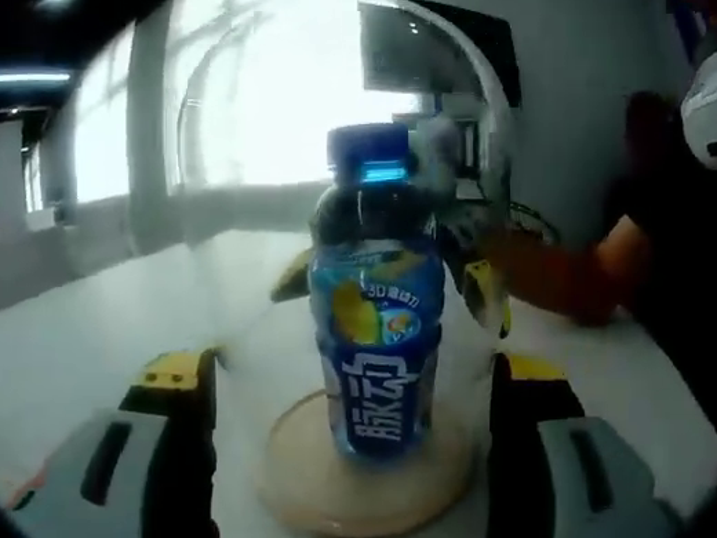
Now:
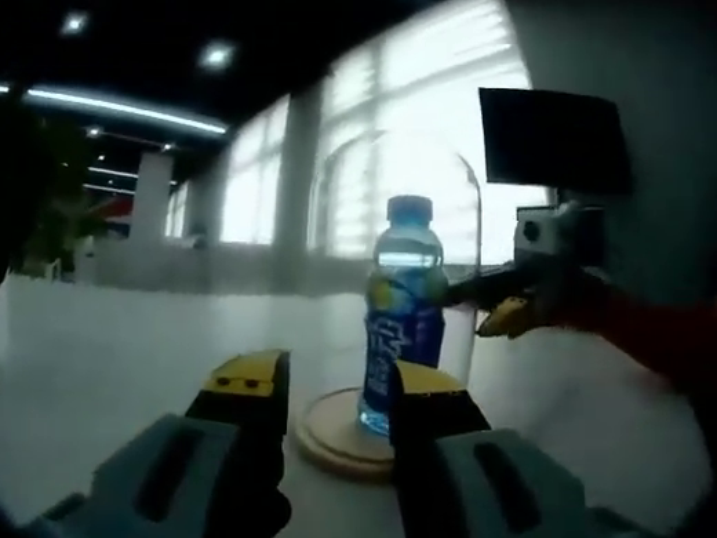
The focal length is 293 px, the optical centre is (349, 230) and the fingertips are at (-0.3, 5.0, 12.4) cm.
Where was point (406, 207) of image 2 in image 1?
[367, 148]
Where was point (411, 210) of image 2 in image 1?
[378, 151]
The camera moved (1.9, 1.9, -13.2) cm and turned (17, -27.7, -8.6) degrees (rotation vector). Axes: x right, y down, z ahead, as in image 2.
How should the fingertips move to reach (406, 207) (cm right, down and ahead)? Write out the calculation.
In image 1: (367, 148)
Lens distortion: small
With the camera's turn undone = (367, 148) rotated by (-17, 27.7, 8.6) degrees = (531, 248)
Shift in x = 531 - 406 = 125 px
Pixels from centre = 531 - 349 = 182 px
Depth = (focal length * move right - pixels from centre * move ahead) / shift = (293 * 1.9 - 182 * (-13.2)) / 125 = (556.7 - (-2402.4)) / 125 = 2959.1 / 125 = 23.7 cm
Right of the camera = (x - centre x) * depth / focal length = (406 - 349) * 23.7 / 293 = 4.6 cm
Down from the camera = (y - centre y) * depth / focal length = (207 - 230) * 23.7 / 293 = -1.9 cm
From the fingertips = (right, down, depth) - fingertips = (4.6, -1.9, 23.7) - (-0.3, 5.0, 12.4) = (4.9, -6.9, 11.3) cm
Between the fingers? no
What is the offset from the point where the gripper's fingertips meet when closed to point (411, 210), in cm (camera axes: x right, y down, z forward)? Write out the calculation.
In image 1: (378, 151)
Lens distortion: small
With the camera's turn undone = (378, 151) rotated by (-17, 27.7, 8.6) degrees = (545, 253)
Shift in x = 545 - 411 = 134 px
Pixels from centre = 545 - 349 = 196 px
Depth = (focal length * move right - pixels from centre * move ahead) / shift = (293 * 1.9 - 196 * (-13.2)) / 134 = (556.7 - (-2587.2)) / 134 = 3143.9 / 134 = 23.5 cm
Right of the camera = (x - centre x) * depth / focal length = (411 - 349) * 23.5 / 293 = 5.0 cm
Down from the camera = (y - centre y) * depth / focal length = (210 - 230) * 23.5 / 293 = -1.6 cm
From the fingertips = (right, down, depth) - fingertips = (5.0, -1.6, 23.5) - (-0.3, 5.0, 12.4) = (5.3, -6.6, 11.1) cm
Between the fingers? no
